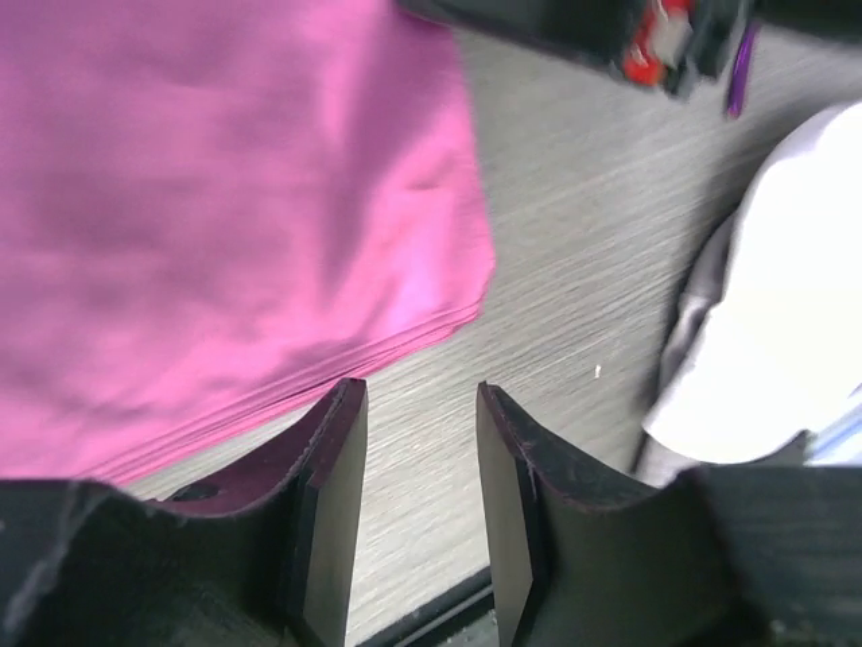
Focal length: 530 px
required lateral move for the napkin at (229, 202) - Left
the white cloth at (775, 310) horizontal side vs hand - Right
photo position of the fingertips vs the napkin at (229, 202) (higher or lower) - Lower
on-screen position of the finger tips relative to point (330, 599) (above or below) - Above
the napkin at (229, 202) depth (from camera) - 18 centimetres
